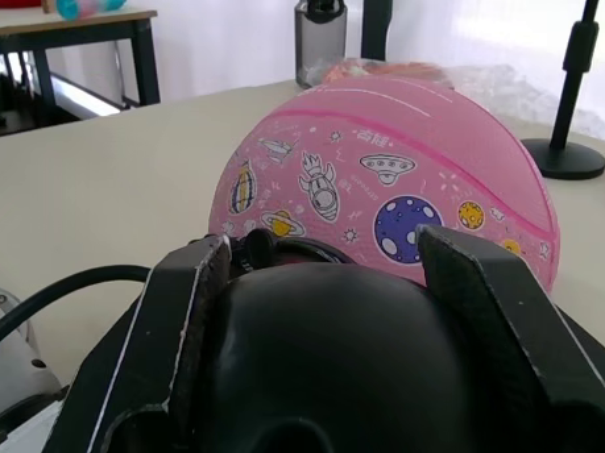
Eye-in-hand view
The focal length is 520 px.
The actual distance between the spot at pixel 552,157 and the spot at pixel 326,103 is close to 16.9 inches.
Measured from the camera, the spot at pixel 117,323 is 2.6 inches away.
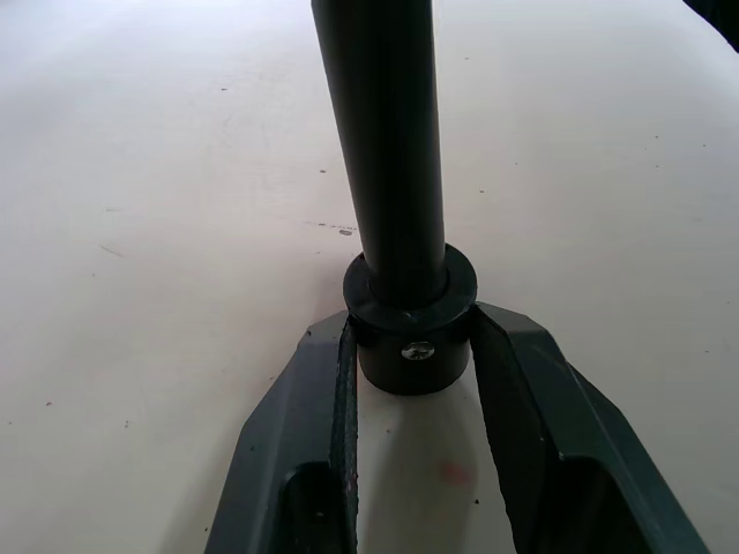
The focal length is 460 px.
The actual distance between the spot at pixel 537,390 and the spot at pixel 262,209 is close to 4.4 inches.
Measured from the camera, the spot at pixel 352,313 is 3.6 inches away.
